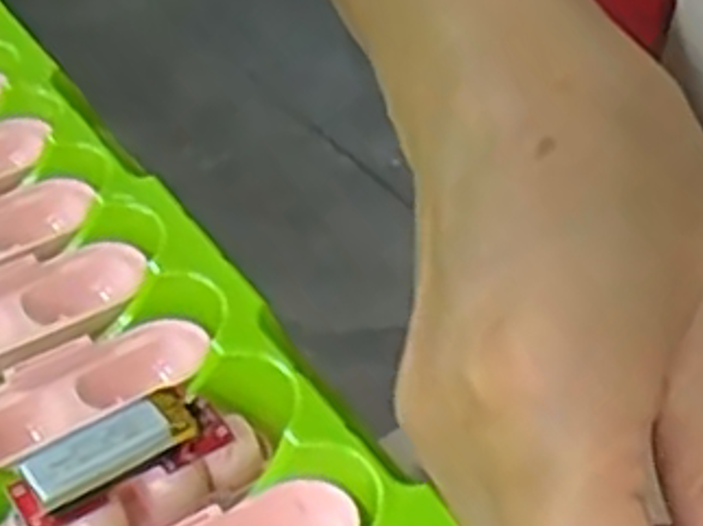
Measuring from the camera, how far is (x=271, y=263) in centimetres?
141.3

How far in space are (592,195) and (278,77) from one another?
4.178 ft

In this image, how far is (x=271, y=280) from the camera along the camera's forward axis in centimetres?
141.7

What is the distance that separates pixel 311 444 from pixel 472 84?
8.1cm

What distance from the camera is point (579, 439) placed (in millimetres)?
168

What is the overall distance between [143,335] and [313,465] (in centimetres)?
5.8

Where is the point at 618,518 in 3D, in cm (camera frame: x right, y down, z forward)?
(3.6, 3.4, 16.9)

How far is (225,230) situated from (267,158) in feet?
0.335

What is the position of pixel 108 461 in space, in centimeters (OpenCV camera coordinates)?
(-4.7, 3.8, 24.4)

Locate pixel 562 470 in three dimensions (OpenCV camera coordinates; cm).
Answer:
(2.8, 2.8, 16.8)

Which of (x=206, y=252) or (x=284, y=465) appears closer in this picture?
(x=284, y=465)

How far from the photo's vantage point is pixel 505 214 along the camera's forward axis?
189 mm

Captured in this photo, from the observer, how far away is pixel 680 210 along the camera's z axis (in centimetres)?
19.0

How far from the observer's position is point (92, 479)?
0.796 ft

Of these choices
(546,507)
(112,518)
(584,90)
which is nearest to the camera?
(546,507)

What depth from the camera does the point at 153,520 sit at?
0.844 feet

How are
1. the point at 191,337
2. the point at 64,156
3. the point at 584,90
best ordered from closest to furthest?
the point at 584,90, the point at 191,337, the point at 64,156

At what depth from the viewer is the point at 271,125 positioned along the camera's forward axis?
142.6cm

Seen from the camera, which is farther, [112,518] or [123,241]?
[123,241]

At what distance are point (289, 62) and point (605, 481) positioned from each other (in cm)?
131.1

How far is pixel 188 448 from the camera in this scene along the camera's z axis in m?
0.252

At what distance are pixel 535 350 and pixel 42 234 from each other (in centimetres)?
17.7

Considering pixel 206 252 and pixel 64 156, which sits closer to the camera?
pixel 206 252
